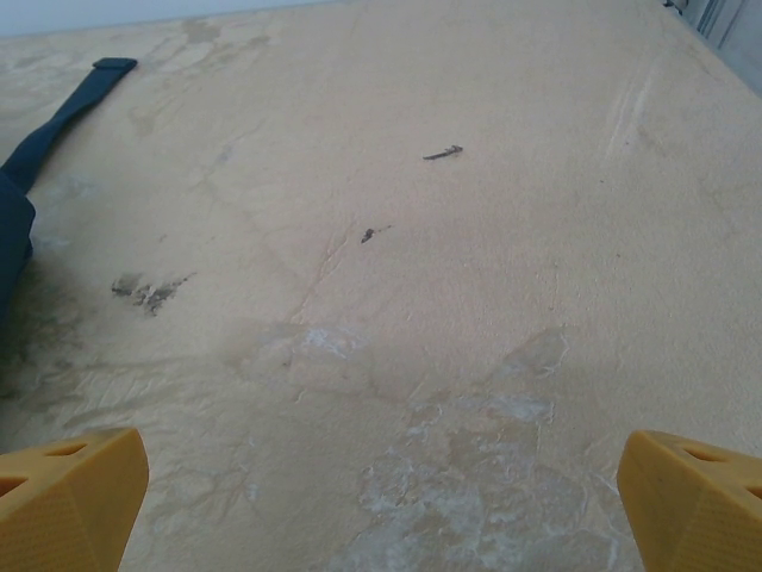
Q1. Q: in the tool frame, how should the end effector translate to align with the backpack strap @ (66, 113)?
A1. The sideways and vertical offset from the gripper's axis to the backpack strap @ (66, 113) is 192mm to the left and 44mm up.

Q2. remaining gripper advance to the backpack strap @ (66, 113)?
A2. The approach-axis offset between the TCP and the backpack strap @ (66, 113) is 224mm.

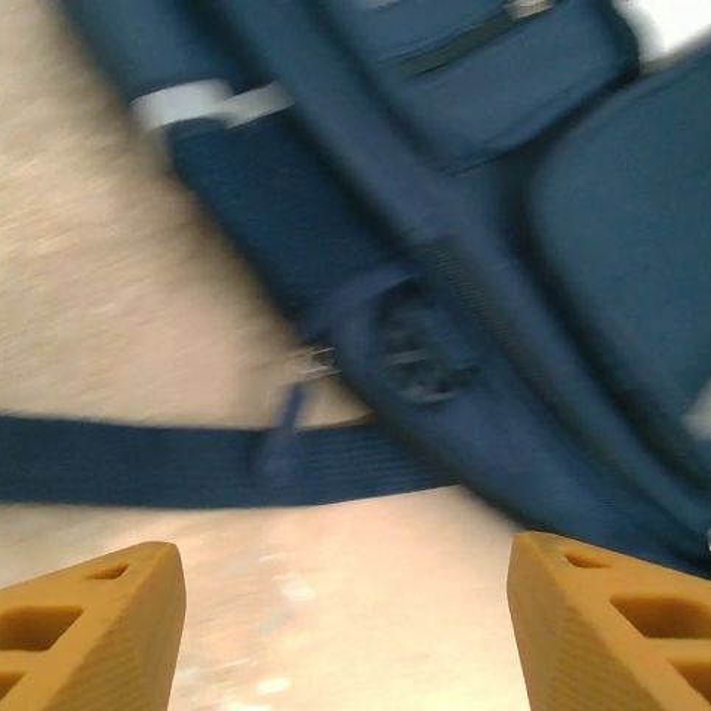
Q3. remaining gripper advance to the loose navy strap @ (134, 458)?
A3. The approach-axis offset between the TCP and the loose navy strap is 66mm.

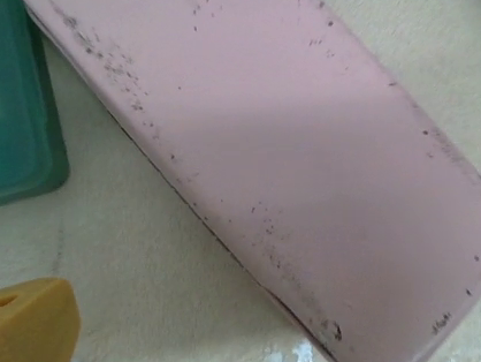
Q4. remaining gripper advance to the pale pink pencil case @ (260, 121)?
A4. The approach-axis offset between the TCP and the pale pink pencil case @ (260, 121) is 43mm.

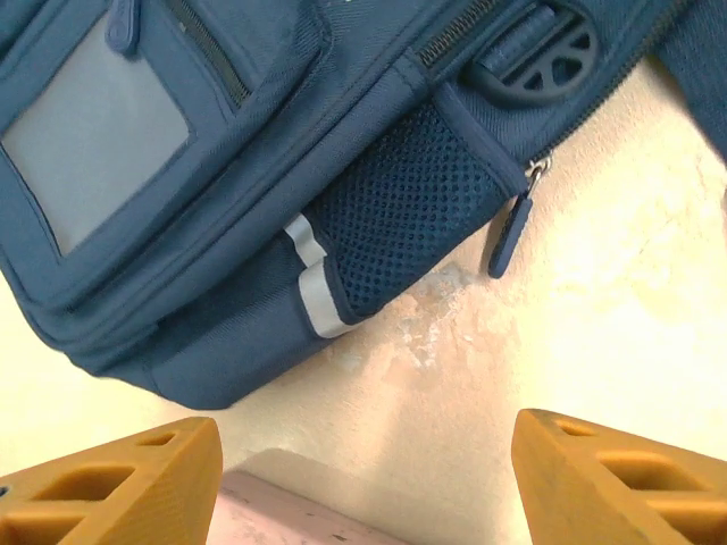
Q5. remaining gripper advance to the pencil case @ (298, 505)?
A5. The approach-axis offset between the TCP and the pencil case @ (298, 505) is 53mm.

